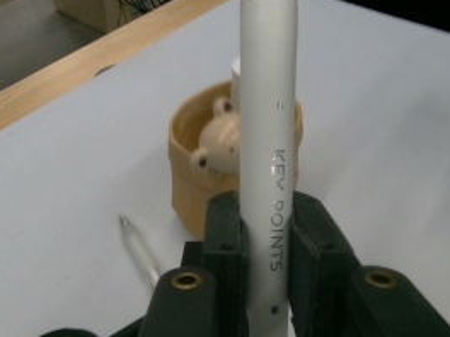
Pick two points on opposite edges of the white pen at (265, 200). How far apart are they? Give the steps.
Actual size ~ 1.3 cm
Opposite edges: (239, 200), (292, 201)
Size in pixels = sqrt((292 - 239)**2 + (201 - 200)**2) = 53 px
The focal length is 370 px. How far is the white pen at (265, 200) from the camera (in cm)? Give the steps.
Depth = focal length * actual size / size in pixels = 370 * 1.3 / 53 = 9.1 cm
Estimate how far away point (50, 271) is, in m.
0.24
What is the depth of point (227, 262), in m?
0.08
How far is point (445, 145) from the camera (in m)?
0.29
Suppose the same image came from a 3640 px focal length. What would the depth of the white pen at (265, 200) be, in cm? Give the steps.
Depth = focal length * actual size / size in pixels = 3640 * 1.3 / 53 = 89.3 cm
